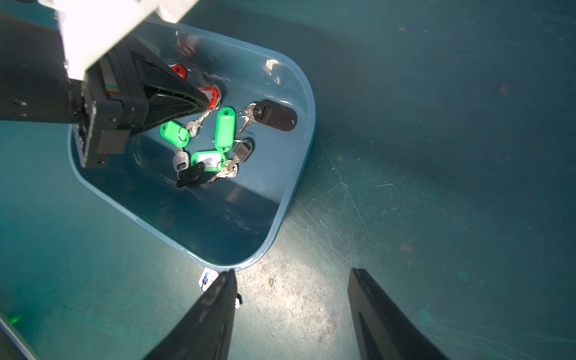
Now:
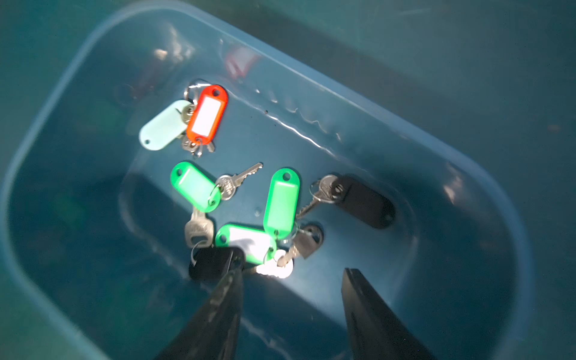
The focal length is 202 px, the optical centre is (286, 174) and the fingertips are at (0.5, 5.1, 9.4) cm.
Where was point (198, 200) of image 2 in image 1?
[177, 140]
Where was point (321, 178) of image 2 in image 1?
[247, 107]
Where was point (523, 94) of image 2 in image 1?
[376, 13]
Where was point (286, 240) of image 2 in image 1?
[230, 152]
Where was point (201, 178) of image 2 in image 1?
[177, 127]
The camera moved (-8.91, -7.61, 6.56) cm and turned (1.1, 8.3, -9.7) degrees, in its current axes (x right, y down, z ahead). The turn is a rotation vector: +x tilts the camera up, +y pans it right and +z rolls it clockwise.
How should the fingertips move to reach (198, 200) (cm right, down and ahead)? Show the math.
In image 1: (177, 140)
Lens distortion: small
With the camera's turn undone = (177, 140) rotated by (-1.1, -8.3, 9.7) degrees = (144, 119)
Shift in y = 119 - 200 = -81 px
Pixels from centre = 119 - 174 = -55 px
Depth = (focal length × move down - pixels from centre × move ahead) / shift = (202 × (-7.61) - (-55) × 6.56) / (-81) = (-1537.22 - (-360.8)) / (-81) = -1176.42 / (-81) = 14.5 cm
Right of the camera = (x - centre x) × depth / focal length = (198 - 286) × 14.5 / 202 = -6.3 cm
Down from the camera = (y - centre y) × depth / focal length = (200 - 174) × 14.5 / 202 = 1.9 cm
Offset = (right, down, depth) - fingertips = (-6.3, 1.9, 14.5) - (0.5, 5.1, 9.4) = (-6.8, -3.2, 5.1) cm
If I closed now, would that point be between the fingertips? no
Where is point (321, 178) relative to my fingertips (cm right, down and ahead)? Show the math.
In image 1: (247, 107)
Lens distortion: small
With the camera's turn undone = (247, 107) rotated by (-1.1, -8.3, 9.7) degrees = (228, 101)
Shift in x = 228 - 321 = -93 px
Pixels from centre = 228 - 286 = -58 px
Depth = (focal length × move right - pixels from centre × move ahead) / shift = (202 × (-8.91) - (-58) × 6.56) / (-93) = (-1799.82 - (-380.48)) / (-93) = -1419.34 / (-93) = 15.3 cm
Right of the camera = (x - centre x) × depth / focal length = (321 - 286) × 15.3 / 202 = 2.7 cm
Down from the camera = (y - centre y) × depth / focal length = (178 - 174) × 15.3 / 202 = 0.3 cm
Offset = (right, down, depth) - fingertips = (2.7, 0.3, 15.3) - (0.5, 5.1, 9.4) = (2.2, -4.8, 5.9) cm
If I closed now, would that point be between the fingertips? no
